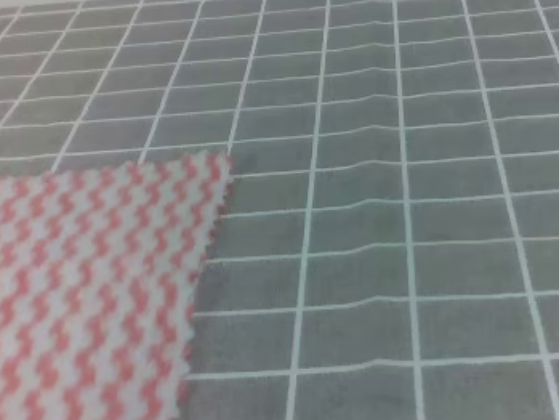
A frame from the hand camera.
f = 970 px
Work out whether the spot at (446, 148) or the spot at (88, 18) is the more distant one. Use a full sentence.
Between the spot at (446, 148) and the spot at (88, 18), the greater distance from the camera belongs to the spot at (88, 18).

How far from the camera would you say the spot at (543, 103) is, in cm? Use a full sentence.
Along the camera's viewing axis, the spot at (543, 103) is 49.4cm out.

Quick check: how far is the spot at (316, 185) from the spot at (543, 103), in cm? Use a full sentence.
The real-world distance between the spot at (316, 185) and the spot at (543, 103) is approximately 13.1cm.

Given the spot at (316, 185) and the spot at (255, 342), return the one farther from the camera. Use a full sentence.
As for the spot at (316, 185) and the spot at (255, 342), the farther away is the spot at (316, 185).

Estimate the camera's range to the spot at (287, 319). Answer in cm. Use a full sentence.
The scene depth at the spot at (287, 319) is 37.0cm.

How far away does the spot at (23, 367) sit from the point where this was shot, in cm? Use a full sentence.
The spot at (23, 367) appears at a camera distance of 36.6cm.

